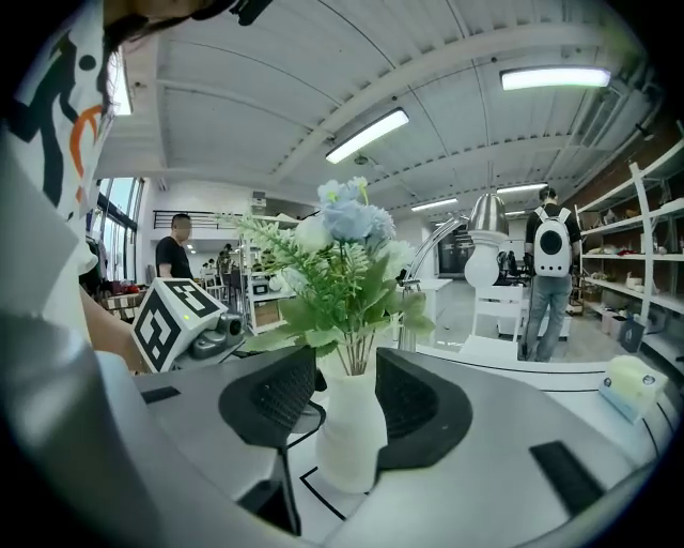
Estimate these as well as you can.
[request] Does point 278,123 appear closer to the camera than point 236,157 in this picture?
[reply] Yes.
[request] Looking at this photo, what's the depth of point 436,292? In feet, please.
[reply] 5.3 feet.
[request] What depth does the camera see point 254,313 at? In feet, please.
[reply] 7.2 feet.
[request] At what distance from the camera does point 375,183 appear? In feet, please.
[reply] 11.2 feet.
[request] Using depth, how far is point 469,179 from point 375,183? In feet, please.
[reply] 7.4 feet.
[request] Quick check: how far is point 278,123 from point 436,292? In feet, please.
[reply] 9.2 feet.
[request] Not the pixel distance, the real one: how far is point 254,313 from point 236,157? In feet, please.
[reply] 8.2 feet.
